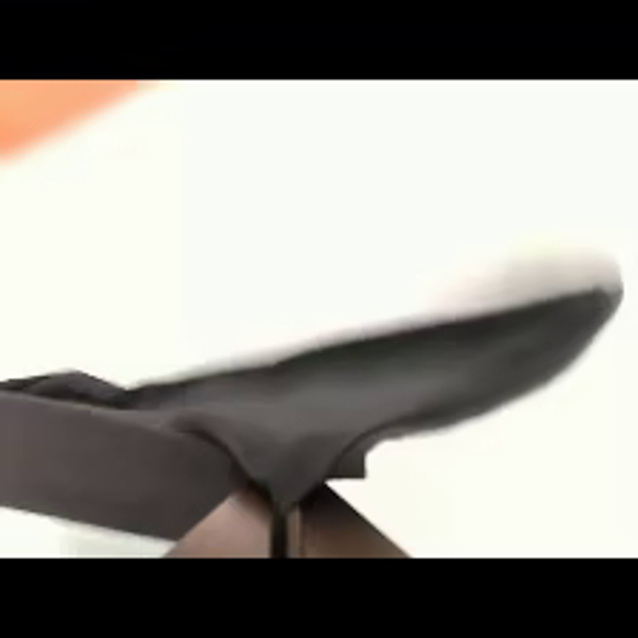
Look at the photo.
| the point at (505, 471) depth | 43.8 centimeters |
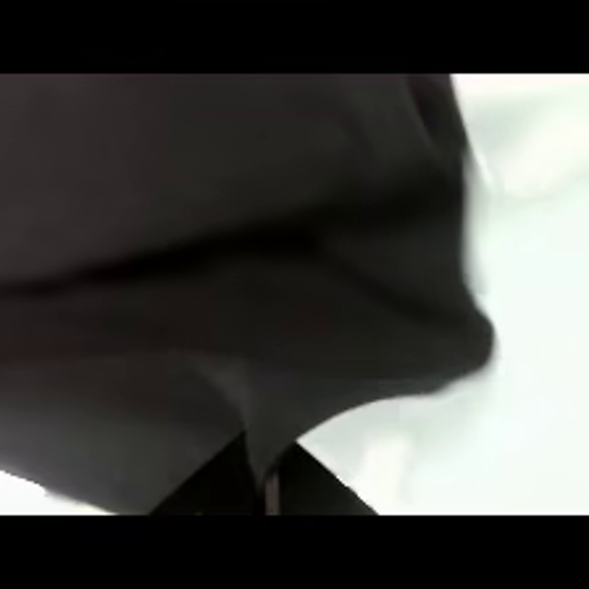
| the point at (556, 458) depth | 21.4 centimeters |
